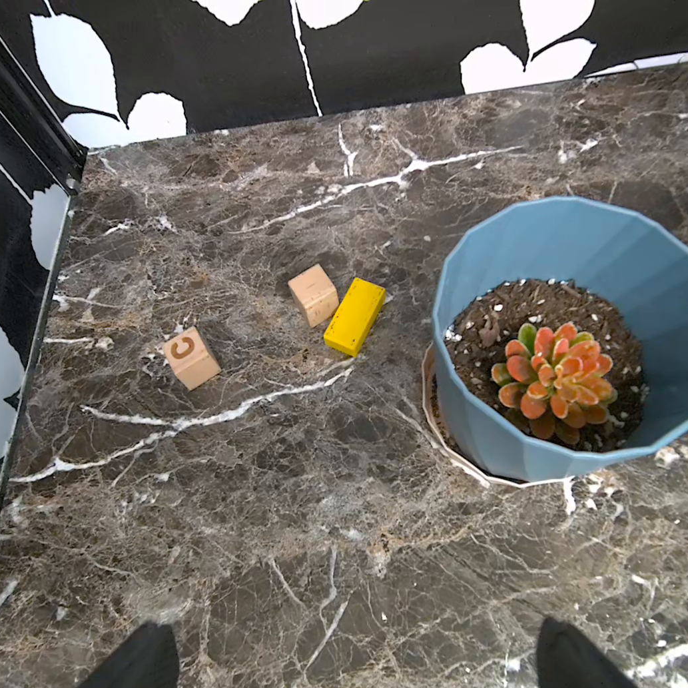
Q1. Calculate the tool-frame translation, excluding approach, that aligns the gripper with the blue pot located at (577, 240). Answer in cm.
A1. Right by 13.0 cm, up by 4.2 cm

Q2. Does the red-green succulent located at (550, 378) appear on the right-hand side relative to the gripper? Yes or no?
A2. Yes

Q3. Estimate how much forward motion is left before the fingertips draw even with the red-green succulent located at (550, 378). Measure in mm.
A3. 152 mm

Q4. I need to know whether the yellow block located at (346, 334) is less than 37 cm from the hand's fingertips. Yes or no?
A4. Yes

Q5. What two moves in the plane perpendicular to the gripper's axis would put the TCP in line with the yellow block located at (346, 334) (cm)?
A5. Left by 0.7 cm, down by 3.7 cm

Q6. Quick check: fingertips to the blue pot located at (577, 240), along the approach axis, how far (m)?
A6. 0.207 m

